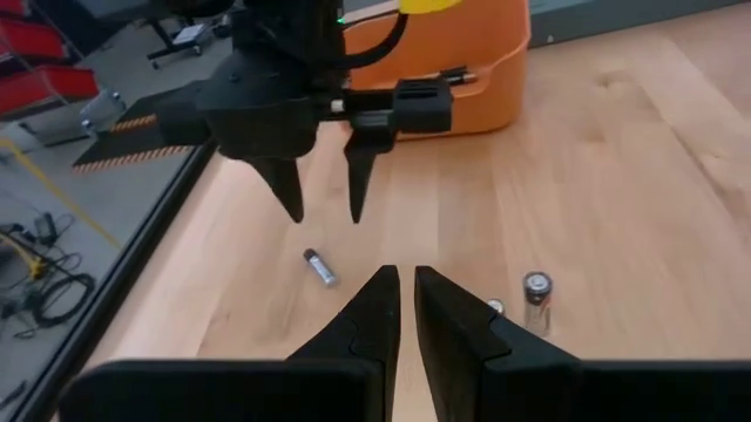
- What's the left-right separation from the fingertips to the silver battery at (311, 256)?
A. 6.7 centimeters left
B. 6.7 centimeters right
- A.
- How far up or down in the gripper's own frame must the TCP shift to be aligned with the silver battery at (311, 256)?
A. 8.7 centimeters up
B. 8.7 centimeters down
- B.
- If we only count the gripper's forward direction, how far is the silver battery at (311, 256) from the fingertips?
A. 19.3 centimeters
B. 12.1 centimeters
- A.
